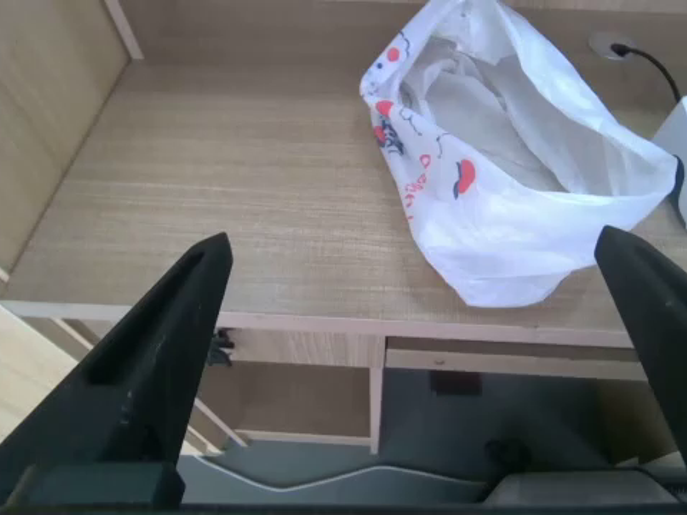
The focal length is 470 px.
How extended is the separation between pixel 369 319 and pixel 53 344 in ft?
1.05

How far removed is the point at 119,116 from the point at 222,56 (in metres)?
0.14

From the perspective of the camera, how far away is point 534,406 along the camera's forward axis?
38.60 inches

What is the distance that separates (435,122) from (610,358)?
0.29 m

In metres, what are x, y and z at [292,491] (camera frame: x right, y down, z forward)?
(-0.097, 0.459, 0.911)

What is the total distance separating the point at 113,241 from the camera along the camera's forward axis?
16.09 inches

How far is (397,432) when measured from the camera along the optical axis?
961mm

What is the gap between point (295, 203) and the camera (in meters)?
0.43

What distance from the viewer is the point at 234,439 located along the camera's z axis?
0.97 meters

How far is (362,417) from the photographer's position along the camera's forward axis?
2.888 ft

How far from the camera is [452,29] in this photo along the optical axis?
1.608ft

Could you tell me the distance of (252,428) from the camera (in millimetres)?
874

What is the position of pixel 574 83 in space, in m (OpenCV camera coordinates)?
(0.208, -0.156, 0.411)

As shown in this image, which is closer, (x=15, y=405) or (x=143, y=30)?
(x=143, y=30)

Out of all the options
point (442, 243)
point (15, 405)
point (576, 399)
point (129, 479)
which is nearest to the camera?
point (129, 479)

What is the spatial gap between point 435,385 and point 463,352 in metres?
0.62

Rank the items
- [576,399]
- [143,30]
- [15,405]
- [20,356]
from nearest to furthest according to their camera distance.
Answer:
[20,356] < [143,30] < [15,405] < [576,399]

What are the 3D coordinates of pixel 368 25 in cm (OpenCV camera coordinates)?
(3.3, -29.1, 58.9)

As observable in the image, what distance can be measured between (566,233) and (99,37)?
49.2 cm

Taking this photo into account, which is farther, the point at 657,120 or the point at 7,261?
the point at 657,120

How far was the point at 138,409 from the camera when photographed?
0.265ft

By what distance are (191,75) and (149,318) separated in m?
0.50

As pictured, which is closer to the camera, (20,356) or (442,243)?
(442,243)
